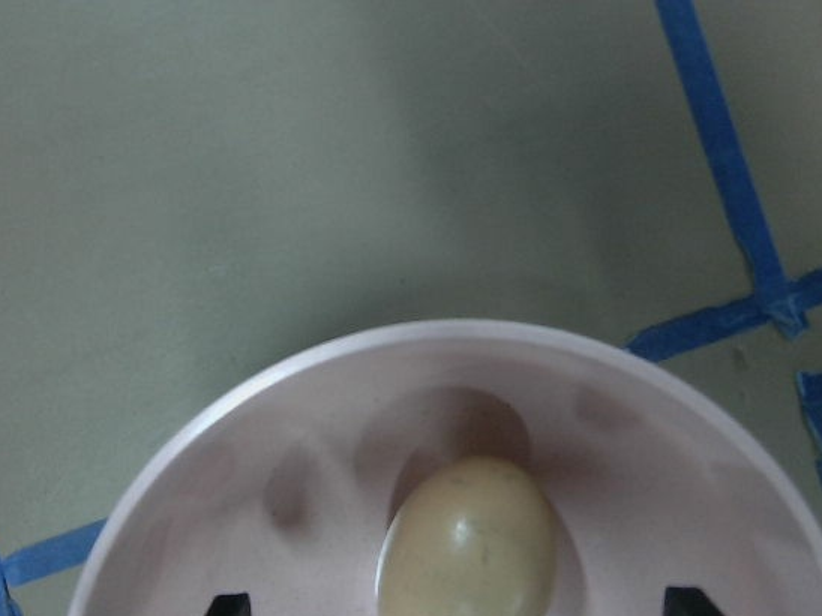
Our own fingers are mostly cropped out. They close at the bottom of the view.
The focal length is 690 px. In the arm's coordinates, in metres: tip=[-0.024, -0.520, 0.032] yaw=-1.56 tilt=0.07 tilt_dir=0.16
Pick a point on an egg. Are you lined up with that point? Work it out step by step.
Egg: at (465, 562)
Going straight down, the gripper lands at: (452, 610)
Offset right in the image ≈ 0.003 m
Offset up in the image ≈ 0.011 m
Image right, in the arm's axes = (cos(yaw), sin(yaw)) = (cos(-1.56), sin(-1.56)) = (0.011, -1.000)
Image up, in the arm's axes = (-sin(yaw), cos(yaw)) = (1.000, 0.011)
Move = offset right × image right + offset up × image up = 0.003 × (0.011, -1.000) + 0.011 × (1.000, 0.011) = (0.011, -0.003) m
Goal = tip + move = (-0.024, -0.520) + (0.011, -0.003) = (-0.013, -0.523) m
Length of the move = √(0.011² + (-0.003)²) = 0.011 m
Lined up (within 0.02 m)? 0.011 < 0.02, so yes
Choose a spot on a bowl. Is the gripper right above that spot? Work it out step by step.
Bowl: at (269, 501)
Going straight down, the gripper lands at: (452, 610)
Offset right in the image ≈ -0.047 m
Offset up in the image ≈ 0.021 m
Image right, in the arm's axes = (cos(yaw), sin(yaw)) = (cos(-1.56), sin(-1.56)) = (0.011, -1.000)
Image up, in the arm's axes = (-sin(yaw), cos(yaw)) = (1.000, 0.011)
Move = offset right × image right + offset up × image up = -0.047 × (0.011, -1.000) + 0.021 × (1.000, 0.011) = (0.020, 0.047) m
Goal = tip + move = (-0.024, -0.520) + (0.020, 0.047) = (-0.004, -0.473) m
Length of the move = √(0.020² + 0.047²) = 0.051 m
Lined up (within 0.02 m)? 0.051 ≥ 0.02, so no
